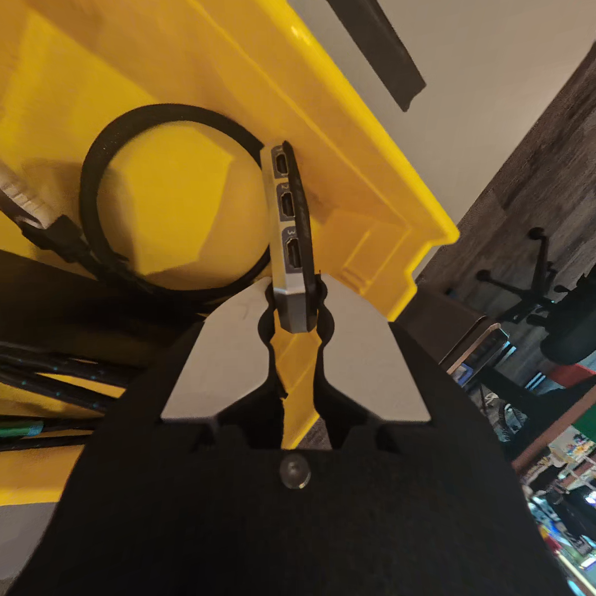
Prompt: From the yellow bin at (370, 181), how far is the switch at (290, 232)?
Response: I get 50 mm.

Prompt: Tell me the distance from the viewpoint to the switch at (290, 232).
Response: Its depth is about 112 mm.

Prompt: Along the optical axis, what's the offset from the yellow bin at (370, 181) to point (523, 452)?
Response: Estimated 784 mm.

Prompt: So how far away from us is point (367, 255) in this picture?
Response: Around 165 mm.

